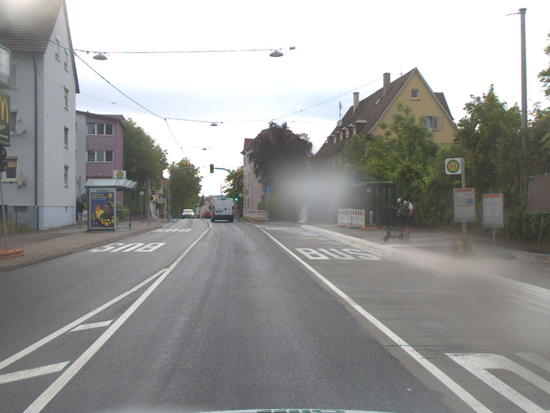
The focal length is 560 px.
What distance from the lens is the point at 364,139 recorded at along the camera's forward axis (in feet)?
158

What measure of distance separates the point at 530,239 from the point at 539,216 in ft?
3.00

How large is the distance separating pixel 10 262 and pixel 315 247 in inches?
396

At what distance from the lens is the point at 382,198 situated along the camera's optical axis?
3705 cm

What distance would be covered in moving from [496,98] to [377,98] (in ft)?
127

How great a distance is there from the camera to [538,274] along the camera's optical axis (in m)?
11.2

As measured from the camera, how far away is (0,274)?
12792 millimetres

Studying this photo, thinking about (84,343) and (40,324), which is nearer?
(84,343)

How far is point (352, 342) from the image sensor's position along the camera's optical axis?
21.4 feet

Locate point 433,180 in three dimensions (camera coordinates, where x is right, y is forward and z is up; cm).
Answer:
(880, 3084, 136)

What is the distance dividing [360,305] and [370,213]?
30.2 meters

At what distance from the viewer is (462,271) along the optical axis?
39.8 feet

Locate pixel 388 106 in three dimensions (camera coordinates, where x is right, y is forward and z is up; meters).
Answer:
(10.91, 53.16, 9.11)

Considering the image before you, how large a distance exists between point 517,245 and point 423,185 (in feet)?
52.7

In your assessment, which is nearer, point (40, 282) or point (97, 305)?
point (97, 305)

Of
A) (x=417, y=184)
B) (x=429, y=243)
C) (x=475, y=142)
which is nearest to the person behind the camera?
(x=429, y=243)

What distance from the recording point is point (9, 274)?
1285cm

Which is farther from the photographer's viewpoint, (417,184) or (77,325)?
(417,184)

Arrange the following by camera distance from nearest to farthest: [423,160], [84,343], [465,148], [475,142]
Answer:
1. [84,343]
2. [475,142]
3. [465,148]
4. [423,160]

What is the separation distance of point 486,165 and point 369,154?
19.8m

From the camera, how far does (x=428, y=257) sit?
48.3 feet

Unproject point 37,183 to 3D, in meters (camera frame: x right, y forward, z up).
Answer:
(-13.99, 32.65, 1.28)

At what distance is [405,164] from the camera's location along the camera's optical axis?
3434cm
